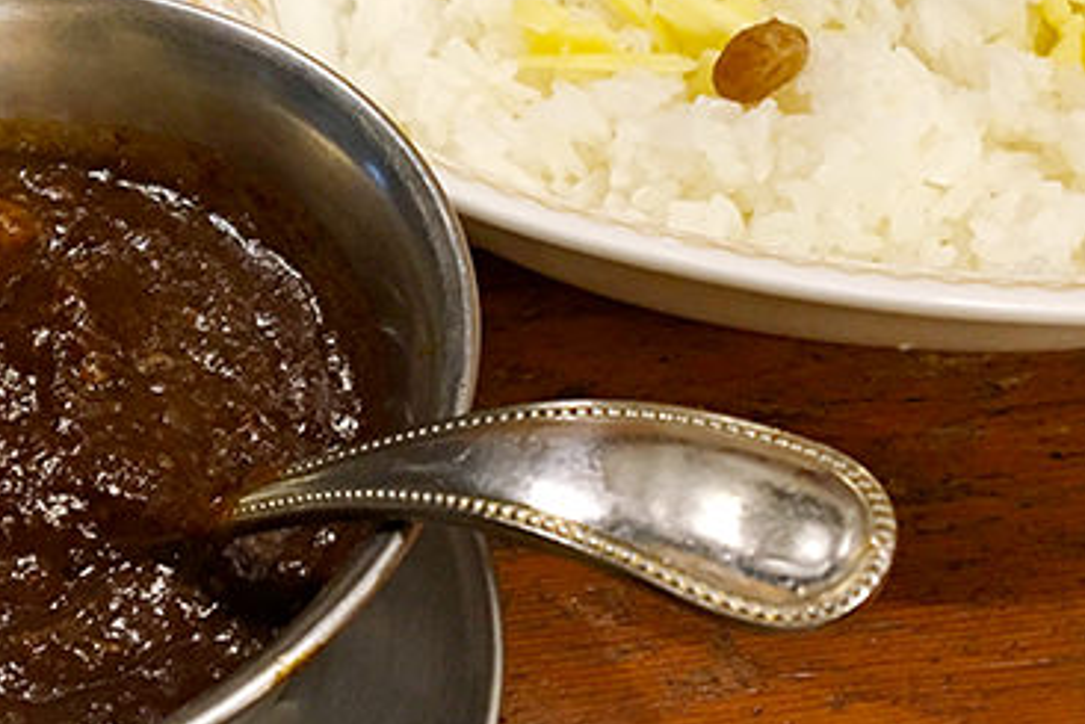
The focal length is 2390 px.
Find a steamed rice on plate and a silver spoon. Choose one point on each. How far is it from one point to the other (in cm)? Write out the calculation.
Steamed rice on plate: at (906, 25), depth ≈ 37.5 cm
Silver spoon: at (625, 497), depth ≈ 24.4 cm
Offset across the image ≈ 8.0 cm
Depth offset = 37.5 - 24.4 = 13.1 cm
Straight-line distance = √(offset across the image² + depth offset²) = √(8.0² + 13.1²) = 15.3 cm
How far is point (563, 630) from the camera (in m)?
0.314
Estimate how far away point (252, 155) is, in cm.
30.5
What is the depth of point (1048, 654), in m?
0.311
